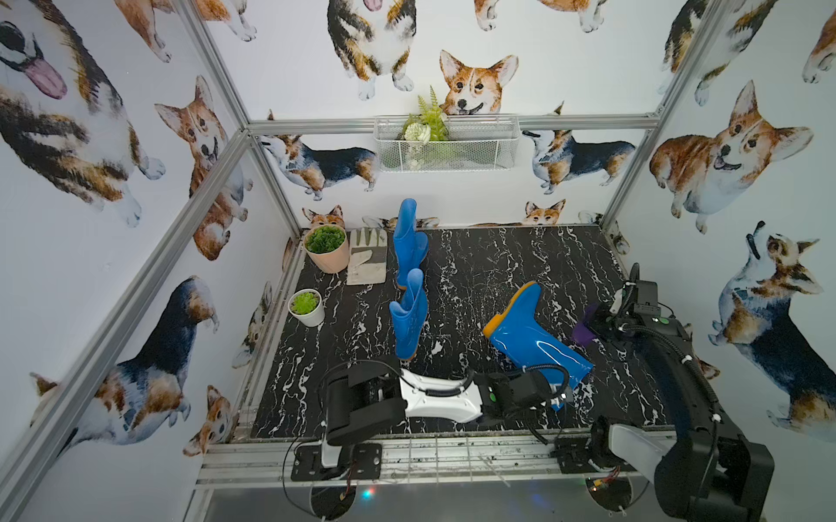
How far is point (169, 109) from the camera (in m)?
0.683
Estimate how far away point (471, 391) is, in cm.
56.3
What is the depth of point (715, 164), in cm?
80.1
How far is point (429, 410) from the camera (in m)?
0.502
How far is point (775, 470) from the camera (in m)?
0.387
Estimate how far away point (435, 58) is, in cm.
83.5
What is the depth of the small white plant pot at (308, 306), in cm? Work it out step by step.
Edge pixels: (297, 317), (320, 294)
True size ≈ 9.1 cm
Apparent size = √((320 − 297)² + (317 − 294)²) = 33 px
Focal length ≈ 330 px
Distance from the camera = focal length × true size / apparent size = 330 × 9.1 / 33 = 91.0 cm
